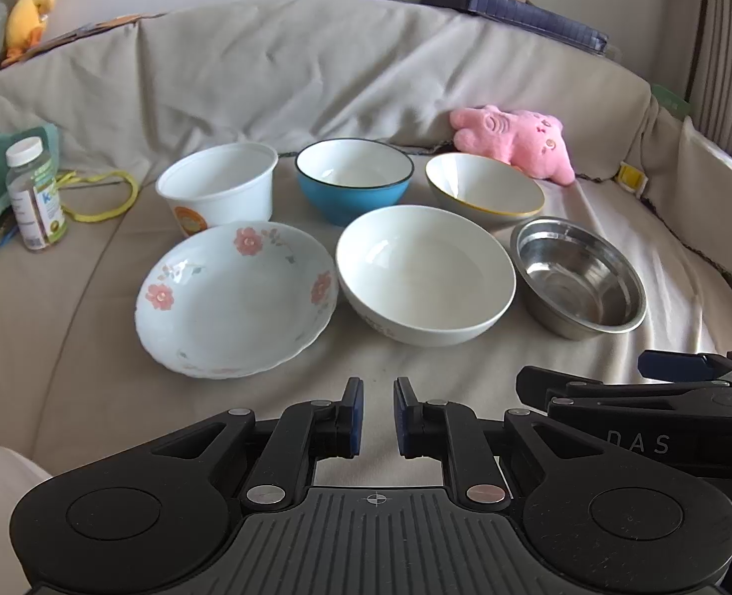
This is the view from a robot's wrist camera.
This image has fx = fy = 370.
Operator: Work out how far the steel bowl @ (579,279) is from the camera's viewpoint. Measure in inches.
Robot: 15.9 inches
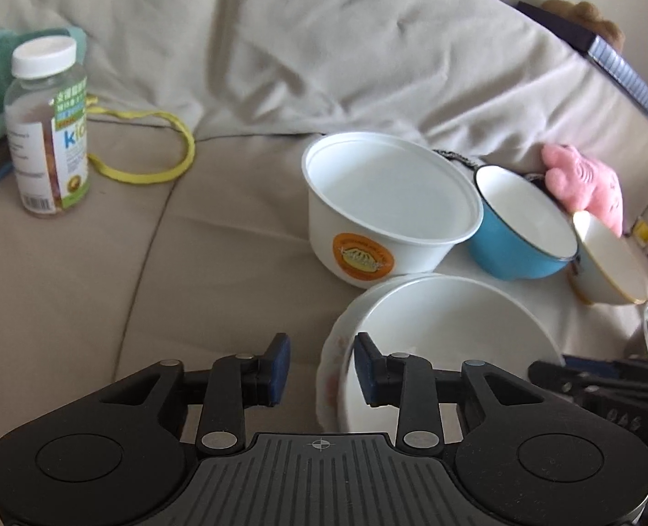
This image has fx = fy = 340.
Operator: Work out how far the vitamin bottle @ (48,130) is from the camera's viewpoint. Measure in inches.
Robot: 7.5 inches
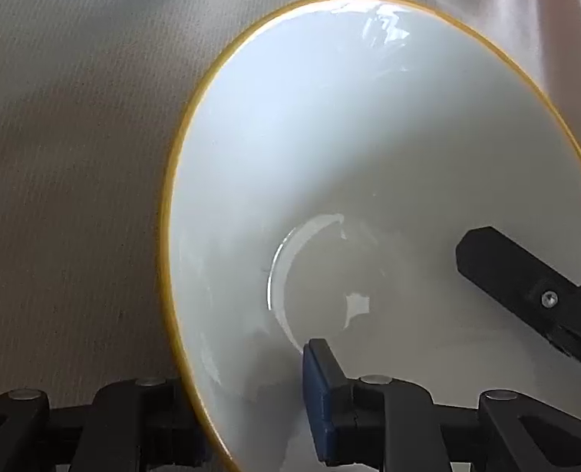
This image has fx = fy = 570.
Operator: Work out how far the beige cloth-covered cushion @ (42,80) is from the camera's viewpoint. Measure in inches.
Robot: 6.4 inches
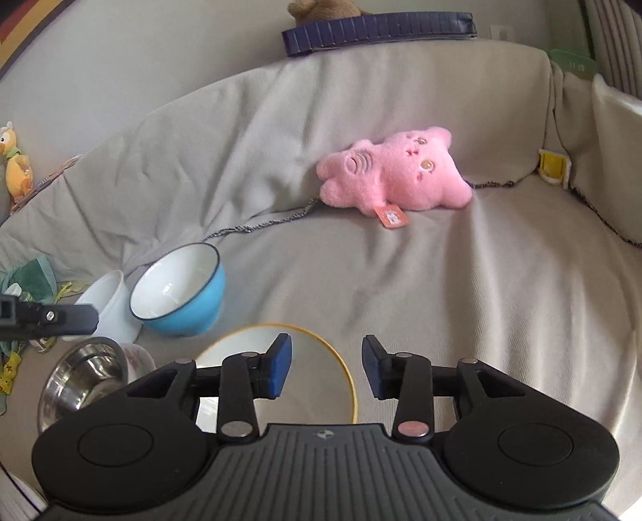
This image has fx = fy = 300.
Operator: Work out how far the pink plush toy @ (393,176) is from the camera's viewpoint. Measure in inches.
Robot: 16.9 inches
